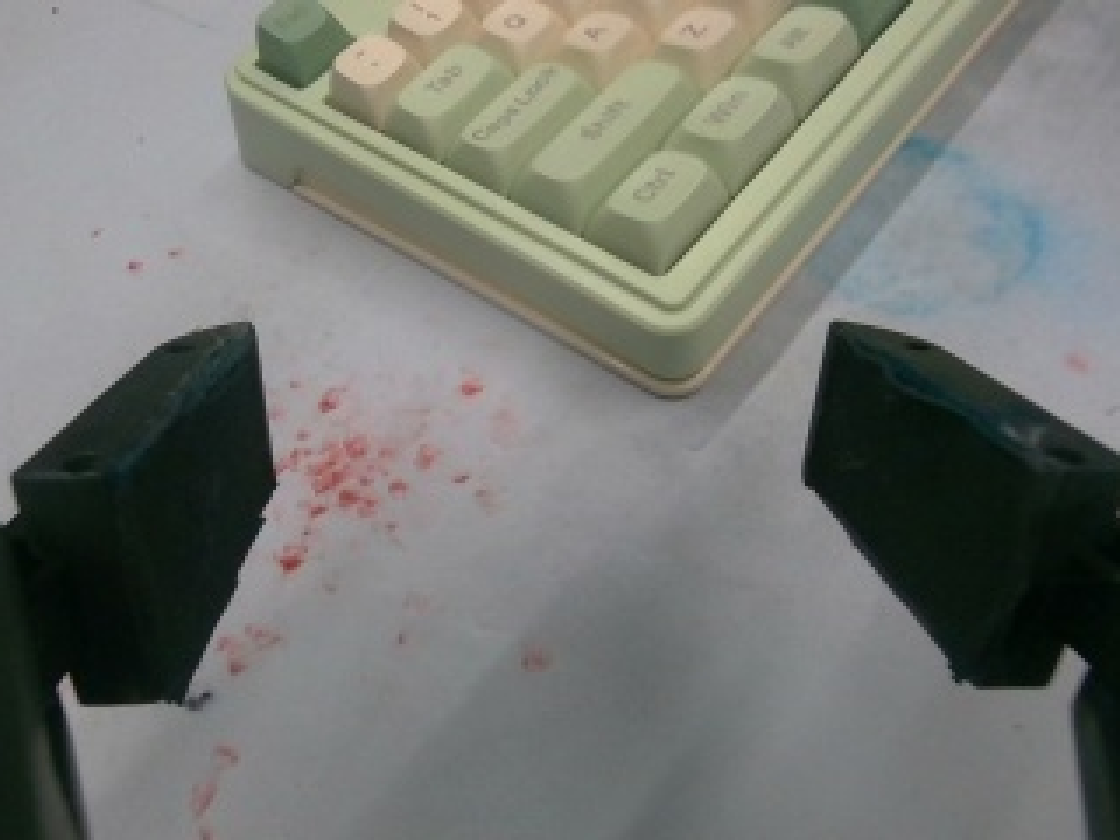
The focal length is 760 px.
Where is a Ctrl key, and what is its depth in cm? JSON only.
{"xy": [656, 211], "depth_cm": 13.5}
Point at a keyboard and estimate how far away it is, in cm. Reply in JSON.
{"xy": [610, 152], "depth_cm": 14.4}
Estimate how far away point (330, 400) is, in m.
0.17
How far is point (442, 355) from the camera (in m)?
0.17
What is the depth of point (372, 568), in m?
0.14
